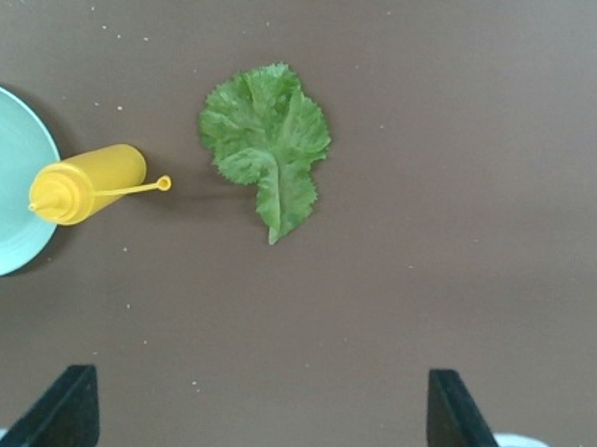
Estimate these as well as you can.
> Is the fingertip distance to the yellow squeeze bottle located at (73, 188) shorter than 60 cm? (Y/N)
Y.
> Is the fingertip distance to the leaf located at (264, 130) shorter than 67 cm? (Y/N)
Y.
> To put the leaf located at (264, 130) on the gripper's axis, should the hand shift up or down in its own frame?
Up.
